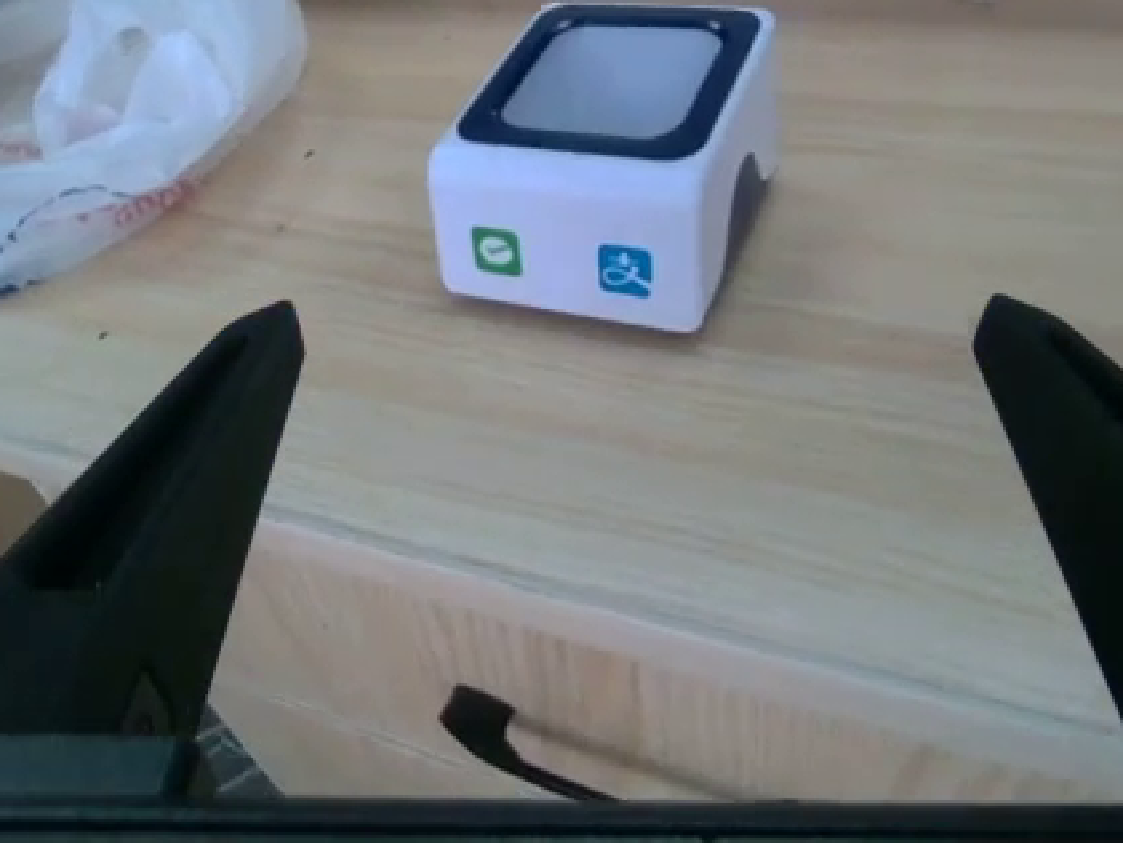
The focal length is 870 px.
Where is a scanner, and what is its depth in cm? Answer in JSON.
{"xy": [612, 164], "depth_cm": 27.0}
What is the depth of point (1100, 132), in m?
0.362
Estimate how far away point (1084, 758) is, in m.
0.202
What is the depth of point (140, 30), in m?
0.420
